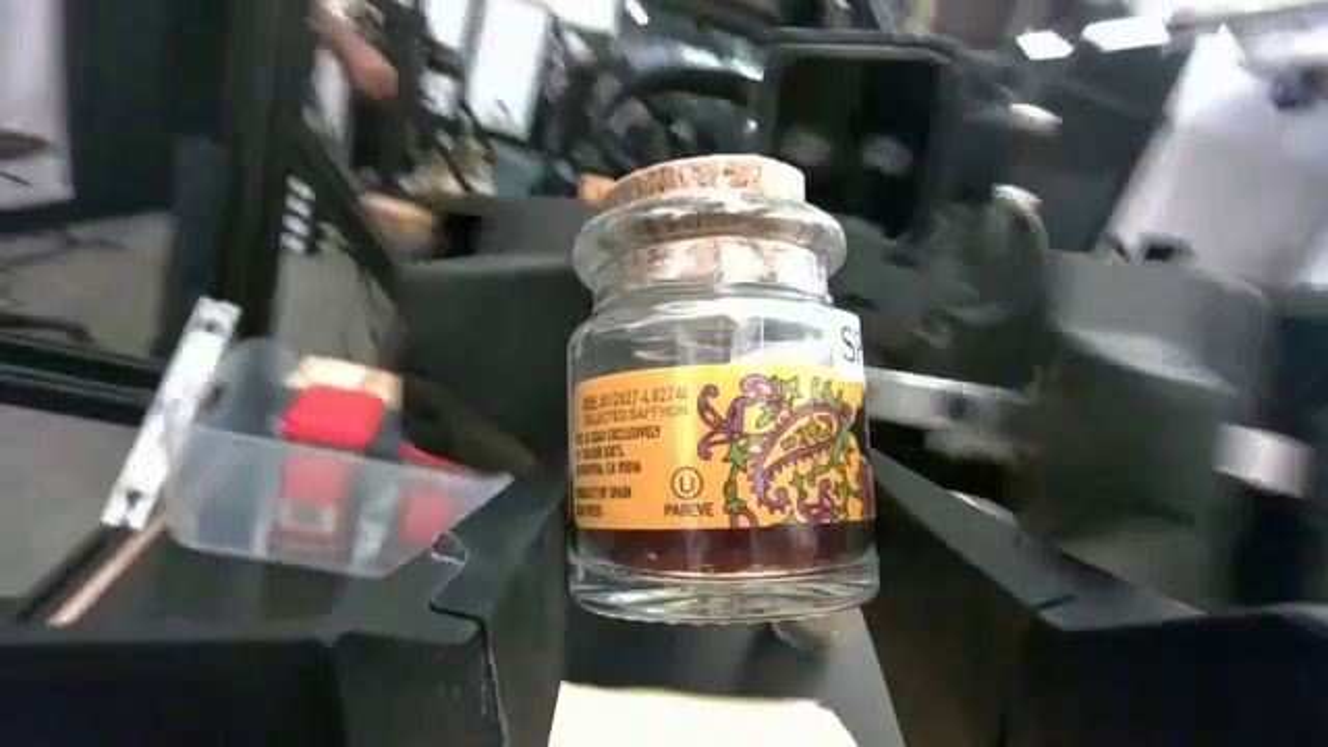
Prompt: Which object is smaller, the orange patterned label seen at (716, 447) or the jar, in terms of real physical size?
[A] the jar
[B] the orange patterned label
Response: B

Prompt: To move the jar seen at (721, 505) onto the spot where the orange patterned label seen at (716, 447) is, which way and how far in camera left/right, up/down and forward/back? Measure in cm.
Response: Left: 0.0cm; up: 0.7cm; forward: 0.1cm.

